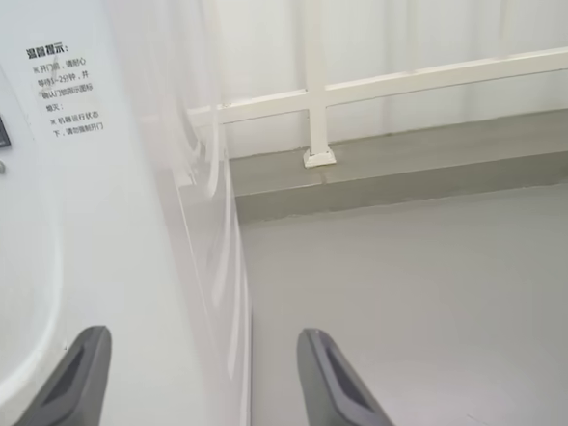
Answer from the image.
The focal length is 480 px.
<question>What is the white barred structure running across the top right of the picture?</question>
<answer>A metal railing</answer>
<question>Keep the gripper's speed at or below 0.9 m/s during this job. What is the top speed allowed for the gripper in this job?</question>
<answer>The gripper may move at no more than 0.9 m/s.</answer>
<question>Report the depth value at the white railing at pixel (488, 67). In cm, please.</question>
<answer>Somewhere near 121.7 cm.</answer>
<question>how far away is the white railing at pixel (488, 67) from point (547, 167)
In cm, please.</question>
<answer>Around 25.7 cm, point to point.</answer>
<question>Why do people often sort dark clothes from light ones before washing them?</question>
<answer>They do it so that dye from the dark clothes doesn't stain the light ones.</answer>
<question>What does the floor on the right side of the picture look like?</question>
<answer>Smooth, plain grey floor</answer>
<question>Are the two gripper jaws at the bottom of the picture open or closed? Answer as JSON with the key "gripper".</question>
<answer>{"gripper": "open"}</answer>
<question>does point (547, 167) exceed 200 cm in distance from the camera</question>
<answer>no</answer>
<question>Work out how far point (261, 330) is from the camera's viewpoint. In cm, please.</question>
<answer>Point (261, 330) sits about 79.9 cm away.</answer>
